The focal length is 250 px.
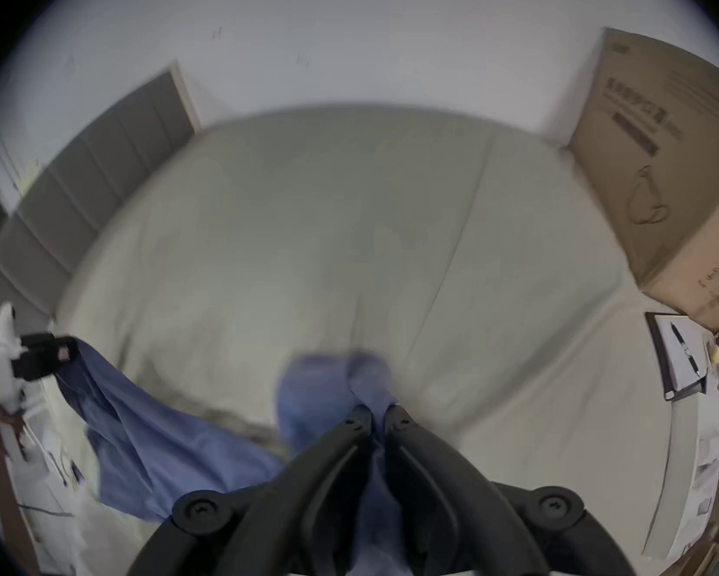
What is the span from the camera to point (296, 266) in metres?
0.328

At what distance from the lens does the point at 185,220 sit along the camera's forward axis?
17.24 inches

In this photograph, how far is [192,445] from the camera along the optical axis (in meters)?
0.183

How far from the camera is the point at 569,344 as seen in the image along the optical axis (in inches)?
9.00

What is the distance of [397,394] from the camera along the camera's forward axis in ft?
0.750

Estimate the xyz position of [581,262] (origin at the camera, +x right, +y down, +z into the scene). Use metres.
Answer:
(0.360, -0.050, 0.293)

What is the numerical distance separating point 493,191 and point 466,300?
0.250 m

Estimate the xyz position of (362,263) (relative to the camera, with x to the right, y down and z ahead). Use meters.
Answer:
(0.004, -0.032, 0.320)

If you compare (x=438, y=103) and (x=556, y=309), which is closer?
(x=556, y=309)

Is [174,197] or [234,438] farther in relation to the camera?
[174,197]

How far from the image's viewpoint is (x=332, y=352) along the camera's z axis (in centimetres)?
26.1

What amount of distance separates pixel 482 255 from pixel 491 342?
12.7 cm

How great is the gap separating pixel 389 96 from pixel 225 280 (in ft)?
2.469

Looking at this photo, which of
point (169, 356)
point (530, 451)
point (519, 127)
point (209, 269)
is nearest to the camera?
point (530, 451)

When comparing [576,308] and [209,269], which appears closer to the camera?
[576,308]

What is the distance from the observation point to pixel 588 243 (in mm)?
314

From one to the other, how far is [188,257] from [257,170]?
251 mm

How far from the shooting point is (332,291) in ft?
0.989

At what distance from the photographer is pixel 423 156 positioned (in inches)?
18.11

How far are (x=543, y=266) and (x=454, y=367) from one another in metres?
0.211

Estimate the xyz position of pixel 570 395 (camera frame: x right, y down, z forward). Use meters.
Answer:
(0.244, 0.121, 0.197)

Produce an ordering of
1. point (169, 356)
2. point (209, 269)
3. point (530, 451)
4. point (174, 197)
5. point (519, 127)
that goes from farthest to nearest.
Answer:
point (519, 127) → point (174, 197) → point (209, 269) → point (169, 356) → point (530, 451)

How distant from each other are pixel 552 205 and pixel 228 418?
62.6cm
